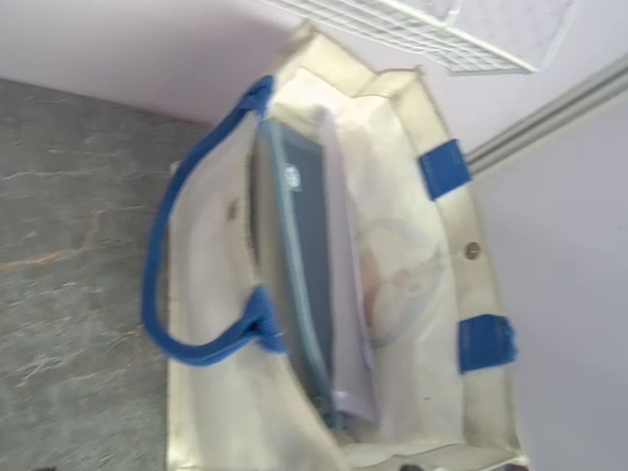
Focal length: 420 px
Relative to the camera, the point at column 581, row 462 sits at a depth of 0.713 m.
The distance between the lens and the point at column 293, row 121 is 0.395 m.
In camera coordinates, the point at column 494, row 359 has a depth of 0.330 m.
Straight-line distance, the point at column 581, row 462 to the point at column 447, row 186: 0.538 m.
Measured from the camera, the farther of the point at column 497, row 429 and the point at column 492, row 110 is the point at column 492, row 110.
